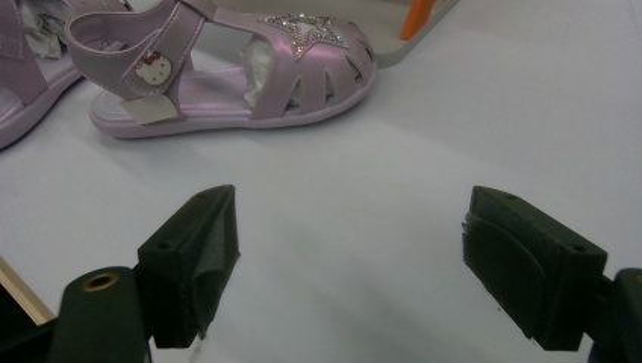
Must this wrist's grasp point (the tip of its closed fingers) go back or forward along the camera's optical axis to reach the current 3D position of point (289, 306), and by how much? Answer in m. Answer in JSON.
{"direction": "forward", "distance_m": 0.021}

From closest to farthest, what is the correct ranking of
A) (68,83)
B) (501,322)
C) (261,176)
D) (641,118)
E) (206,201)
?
1. (206,201)
2. (501,322)
3. (261,176)
4. (641,118)
5. (68,83)

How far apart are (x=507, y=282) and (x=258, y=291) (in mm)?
95

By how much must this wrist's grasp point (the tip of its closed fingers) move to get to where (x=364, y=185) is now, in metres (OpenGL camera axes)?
(0.014, 0.005, -0.061)

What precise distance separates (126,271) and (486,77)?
0.25 metres

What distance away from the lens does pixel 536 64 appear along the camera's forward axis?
24.6 cm

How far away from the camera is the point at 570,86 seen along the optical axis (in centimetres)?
22.7

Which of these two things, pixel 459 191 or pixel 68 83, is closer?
pixel 459 191

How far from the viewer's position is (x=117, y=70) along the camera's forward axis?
0.527 feet

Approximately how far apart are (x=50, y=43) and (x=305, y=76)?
0.20 meters

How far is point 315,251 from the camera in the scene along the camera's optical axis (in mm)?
149

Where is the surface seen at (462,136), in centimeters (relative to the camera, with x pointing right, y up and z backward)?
(8.5, 2.7, -19.6)

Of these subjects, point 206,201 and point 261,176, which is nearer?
point 206,201

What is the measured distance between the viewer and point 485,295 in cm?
13.5

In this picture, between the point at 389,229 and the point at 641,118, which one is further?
the point at 641,118

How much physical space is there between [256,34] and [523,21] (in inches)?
9.82

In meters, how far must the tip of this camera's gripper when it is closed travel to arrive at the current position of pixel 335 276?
0.04

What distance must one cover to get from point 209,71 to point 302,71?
0.07m

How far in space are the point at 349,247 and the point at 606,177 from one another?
14.6 cm

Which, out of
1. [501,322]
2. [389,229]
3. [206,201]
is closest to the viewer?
[206,201]

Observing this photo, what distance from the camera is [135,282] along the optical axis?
63 mm

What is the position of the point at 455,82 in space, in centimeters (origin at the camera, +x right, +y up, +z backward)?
(9.5, 7.0, -23.2)

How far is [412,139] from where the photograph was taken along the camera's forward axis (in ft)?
0.64

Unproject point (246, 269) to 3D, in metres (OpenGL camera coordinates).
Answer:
(-0.033, -0.039, -0.144)

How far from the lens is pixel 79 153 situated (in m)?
0.19

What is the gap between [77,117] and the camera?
0.709ft

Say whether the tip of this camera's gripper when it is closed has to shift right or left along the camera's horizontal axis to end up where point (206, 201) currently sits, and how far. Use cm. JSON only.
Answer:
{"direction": "left", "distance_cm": 3.8}
